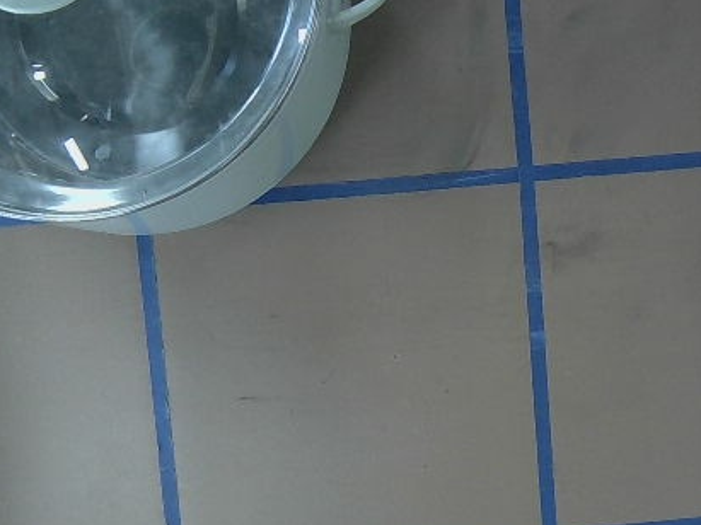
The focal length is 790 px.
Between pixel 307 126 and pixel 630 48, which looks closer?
pixel 307 126

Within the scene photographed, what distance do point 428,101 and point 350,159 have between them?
0.201 feet

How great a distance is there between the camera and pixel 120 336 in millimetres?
517

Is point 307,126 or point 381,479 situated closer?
point 307,126

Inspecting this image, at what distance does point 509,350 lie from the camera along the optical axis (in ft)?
1.637

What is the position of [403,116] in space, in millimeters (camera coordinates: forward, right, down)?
(498, 33, -91)

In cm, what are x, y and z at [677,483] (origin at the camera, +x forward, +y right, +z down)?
(49.3, 21.4, 14.5)

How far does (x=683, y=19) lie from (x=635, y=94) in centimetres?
5.5

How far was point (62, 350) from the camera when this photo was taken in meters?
0.520

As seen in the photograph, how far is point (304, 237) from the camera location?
506 mm

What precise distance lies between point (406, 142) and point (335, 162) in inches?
1.84

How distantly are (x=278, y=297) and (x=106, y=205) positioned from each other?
0.156 metres

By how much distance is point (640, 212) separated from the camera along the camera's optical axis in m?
0.489

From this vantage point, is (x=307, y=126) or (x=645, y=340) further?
(x=645, y=340)

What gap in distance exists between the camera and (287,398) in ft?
1.675

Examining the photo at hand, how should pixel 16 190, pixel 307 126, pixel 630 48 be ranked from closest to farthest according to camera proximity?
pixel 16 190, pixel 307 126, pixel 630 48

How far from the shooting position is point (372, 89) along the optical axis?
0.499 meters

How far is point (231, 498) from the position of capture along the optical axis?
0.516m

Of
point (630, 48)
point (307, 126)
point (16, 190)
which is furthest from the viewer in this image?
point (630, 48)

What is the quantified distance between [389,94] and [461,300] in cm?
13.8

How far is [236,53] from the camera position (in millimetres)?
438

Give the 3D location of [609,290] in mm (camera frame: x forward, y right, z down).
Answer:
(492, 166, 18)

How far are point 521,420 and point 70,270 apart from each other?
302 millimetres
